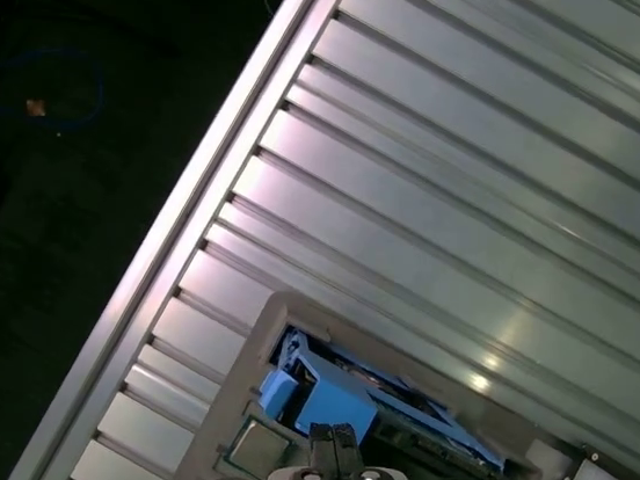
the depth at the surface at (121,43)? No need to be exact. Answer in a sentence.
The camera is 1140 mm from the surface at (121,43).
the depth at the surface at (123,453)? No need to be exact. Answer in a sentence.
The camera is 323 mm from the surface at (123,453).
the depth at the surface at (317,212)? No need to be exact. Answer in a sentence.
The camera is 340 mm from the surface at (317,212).
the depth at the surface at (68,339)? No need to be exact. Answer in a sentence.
The camera is 1098 mm from the surface at (68,339).
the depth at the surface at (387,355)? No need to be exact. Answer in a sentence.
The camera is 330 mm from the surface at (387,355).
